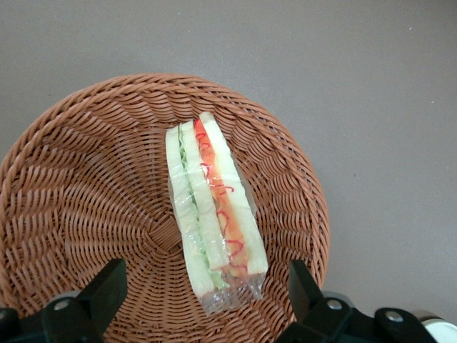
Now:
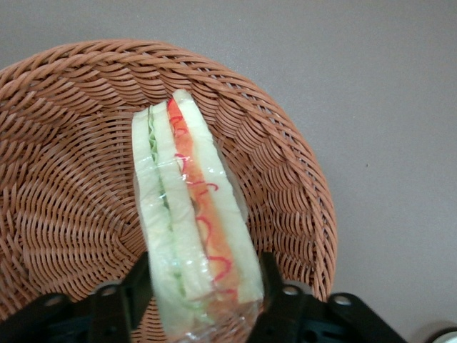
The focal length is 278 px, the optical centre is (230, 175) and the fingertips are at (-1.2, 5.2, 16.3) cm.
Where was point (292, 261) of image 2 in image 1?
[292, 254]
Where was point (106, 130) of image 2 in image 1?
[140, 142]
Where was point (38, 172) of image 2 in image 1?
[82, 176]
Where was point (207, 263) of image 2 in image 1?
[225, 244]
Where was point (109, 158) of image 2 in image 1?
[143, 166]
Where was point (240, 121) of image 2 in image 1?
[252, 138]
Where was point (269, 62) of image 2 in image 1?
[275, 90]
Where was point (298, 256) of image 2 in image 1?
[298, 249]
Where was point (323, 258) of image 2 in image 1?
[319, 249]
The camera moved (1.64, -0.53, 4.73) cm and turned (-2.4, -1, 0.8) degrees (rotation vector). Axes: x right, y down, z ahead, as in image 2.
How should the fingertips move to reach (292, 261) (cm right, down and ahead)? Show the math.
Match in image 1: (292, 254)
Lens distortion: small
Corrected for the turn = (292, 254) rotated by (2.4, 1, -0.8) degrees = (297, 241)
Shift in y = 241 − 261 = -20 px
Pixels from centre = 241 − 175 = 66 px
Depth = (focal length × move down − pixels from centre × move ahead) / shift = (278 × (-0.53) − 66 × 4.73) / (-20) = (-147.34 − 312.18) / (-20) = -459.52 / (-20) = 23.0 cm
Right of the camera = (x − centre x) × depth / focal length = (292 − 230) × 23.0 / 278 = 5.1 cm
Down from the camera = (y − centre y) × depth / focal length = (261 − 175) × 23.0 / 278 = 7.1 cm
Offset = (right, down, depth) − fingertips = (5.1, 7.1, 23.0) − (-1.2, 5.2, 16.3) = (6.3, 1.9, 6.7) cm
Between the fingers? no
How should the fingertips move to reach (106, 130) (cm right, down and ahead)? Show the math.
Match in image 1: (140, 142)
Lens distortion: small
Corrected for the turn = (140, 142) rotated by (2.4, 1, -0.8) degrees = (144, 132)
Shift in x = 144 − 106 = 38 px
Pixels from centre = 144 − 230 = -86 px
Depth = (focal length × move right − pixels from centre × move ahead) / shift = (278 × 1.64 − (-86) × 4.73) / 38 = (455.92 − (-406.78)) / 38 = 862.7 / 38 = 22.7 cm
Right of the camera = (x − centre x) × depth / focal length = (106 − 230) × 22.7 / 278 = -10.1 cm
Down from the camera = (y − centre y) × depth / focal length = (130 − 175) × 22.7 / 278 = -3.7 cm
Offset = (right, down, depth) − fingertips = (-10.1, -3.7, 22.7) − (-1.2, 5.2, 16.3) = (-8.9, -8.9, 6.4) cm
Between the fingers? no
